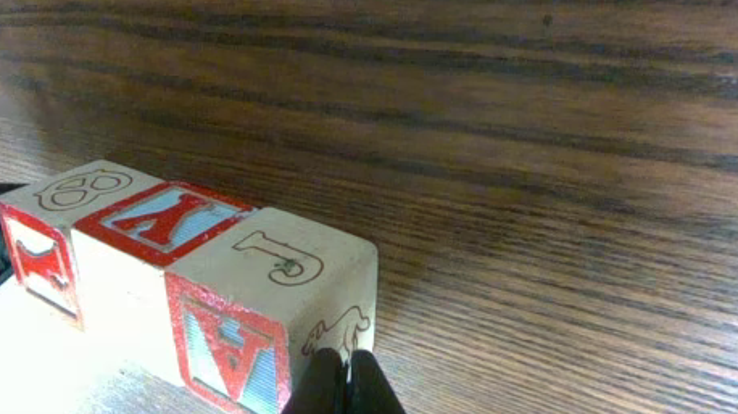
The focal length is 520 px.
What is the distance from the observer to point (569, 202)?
86mm

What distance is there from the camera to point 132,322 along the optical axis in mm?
108

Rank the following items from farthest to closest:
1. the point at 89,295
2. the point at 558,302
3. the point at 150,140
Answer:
1. the point at 150,140
2. the point at 89,295
3. the point at 558,302

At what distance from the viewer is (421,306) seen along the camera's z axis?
0.359ft

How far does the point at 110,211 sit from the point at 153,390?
9.7 centimetres

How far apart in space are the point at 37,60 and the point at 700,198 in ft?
0.549

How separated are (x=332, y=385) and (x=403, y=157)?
0.139 feet

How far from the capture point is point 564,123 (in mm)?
82

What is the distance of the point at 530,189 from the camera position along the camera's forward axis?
0.088 metres

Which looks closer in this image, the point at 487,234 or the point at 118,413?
the point at 487,234

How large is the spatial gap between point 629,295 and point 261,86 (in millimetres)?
79

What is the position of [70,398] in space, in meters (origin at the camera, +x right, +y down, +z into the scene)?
(-0.136, 0.087, 0.233)

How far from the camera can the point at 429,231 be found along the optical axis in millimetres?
101

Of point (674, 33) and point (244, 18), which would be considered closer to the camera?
point (674, 33)

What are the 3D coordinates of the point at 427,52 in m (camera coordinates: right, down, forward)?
(0.010, -0.026, 0.088)

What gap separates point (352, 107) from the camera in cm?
9.9

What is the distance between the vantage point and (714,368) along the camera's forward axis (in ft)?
0.277

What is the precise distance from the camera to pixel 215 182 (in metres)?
0.127

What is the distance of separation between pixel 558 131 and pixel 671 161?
0.016 meters

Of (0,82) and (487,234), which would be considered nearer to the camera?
(487,234)

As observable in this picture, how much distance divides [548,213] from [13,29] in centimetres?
15.9

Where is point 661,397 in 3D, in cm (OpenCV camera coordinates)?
(4.9, 3.2, 9.1)

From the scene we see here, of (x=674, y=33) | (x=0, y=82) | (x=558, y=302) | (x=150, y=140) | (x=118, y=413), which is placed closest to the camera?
(x=674, y=33)
